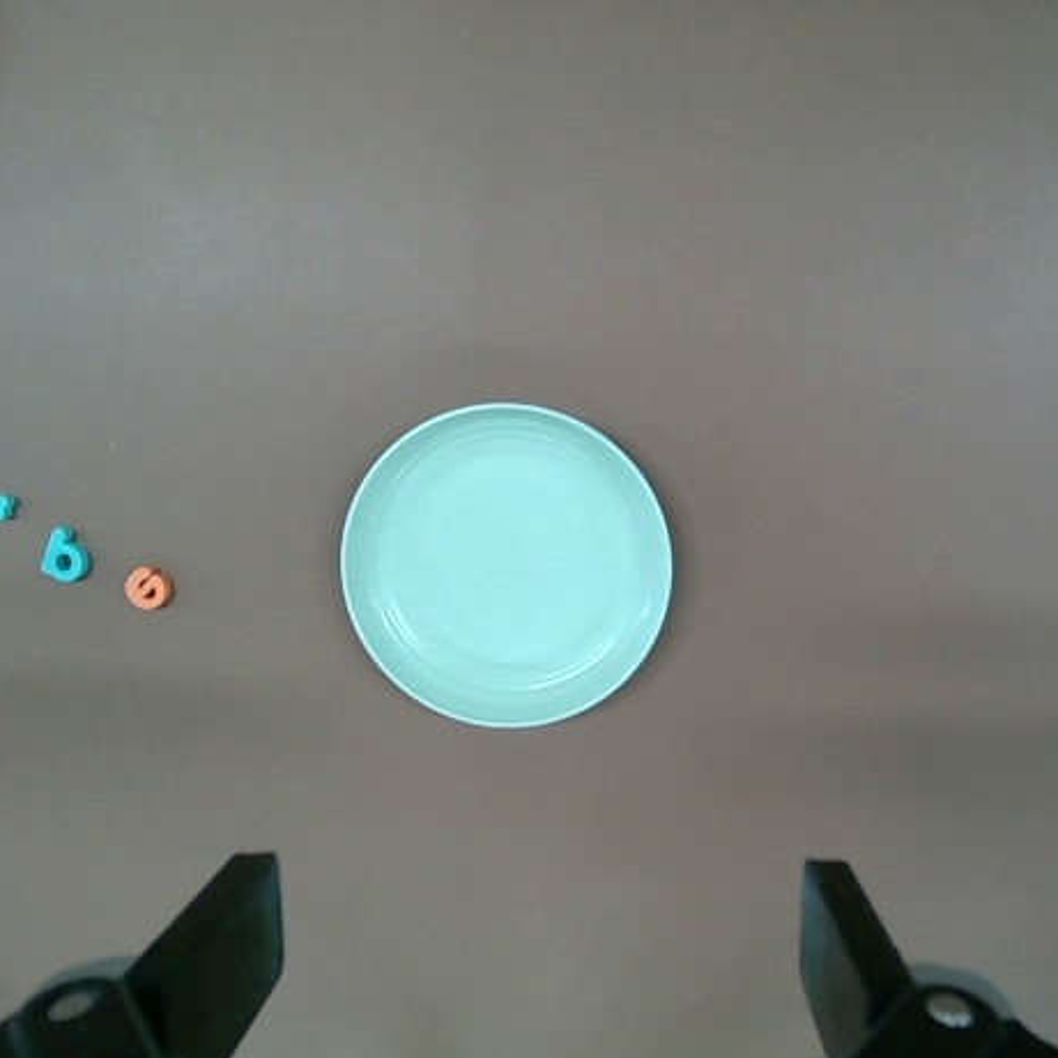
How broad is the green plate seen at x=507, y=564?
approximately 8 inches
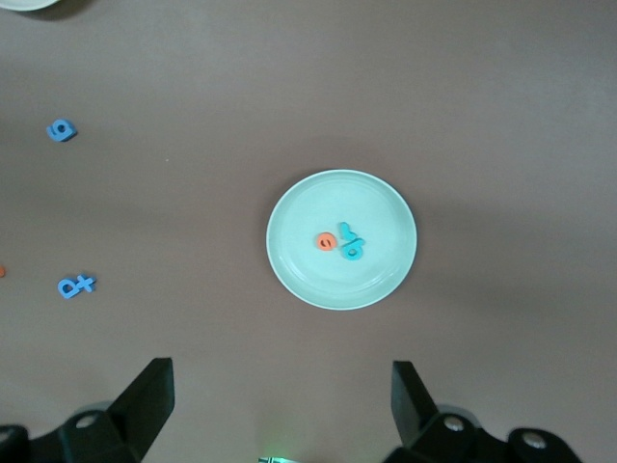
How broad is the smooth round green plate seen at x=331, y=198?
approximately 8 inches
